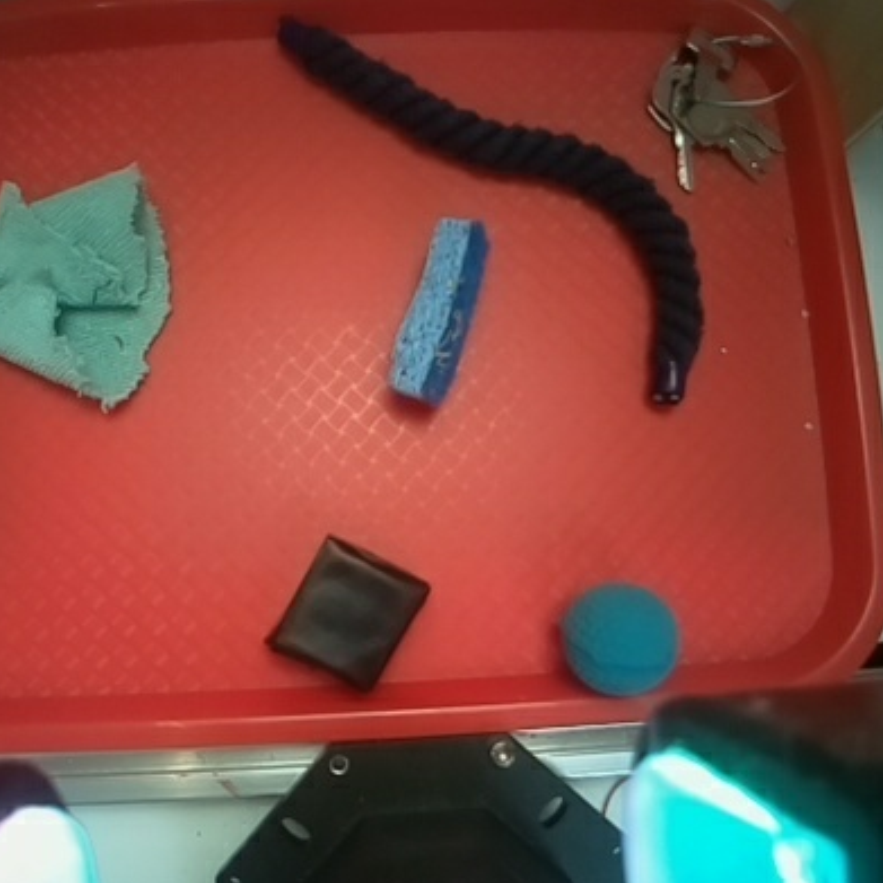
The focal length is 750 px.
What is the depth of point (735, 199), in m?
0.292
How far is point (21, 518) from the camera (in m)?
0.275
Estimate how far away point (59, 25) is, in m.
0.280
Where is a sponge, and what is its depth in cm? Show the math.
Pixel: (443, 310)
Edge pixels: (412, 397), (469, 219)
Size in the image = sqrt((469 - 412)^2 + (397 - 219)^2) = 187 px
True size: about 6.7 cm
Depth = focal length * true size / size in the image = 750 * 6.7 / 187 = 26.9 cm
